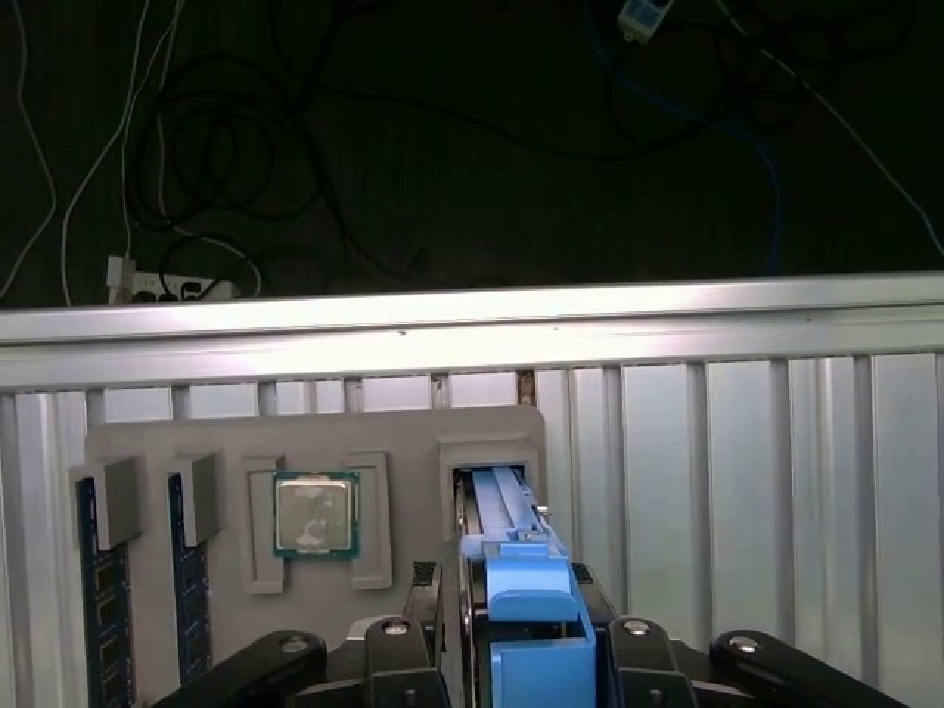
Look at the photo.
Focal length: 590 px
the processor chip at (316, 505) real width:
1.4 in
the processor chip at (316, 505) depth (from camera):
9.8 in
